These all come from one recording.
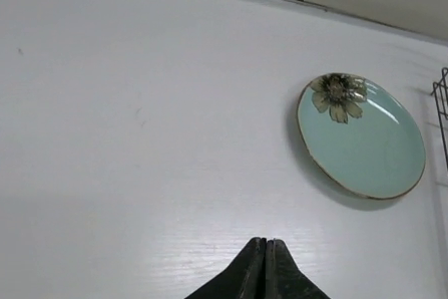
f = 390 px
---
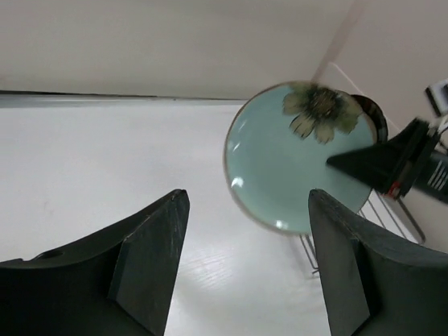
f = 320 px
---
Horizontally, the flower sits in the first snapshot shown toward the right.
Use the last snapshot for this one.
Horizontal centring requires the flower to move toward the left.
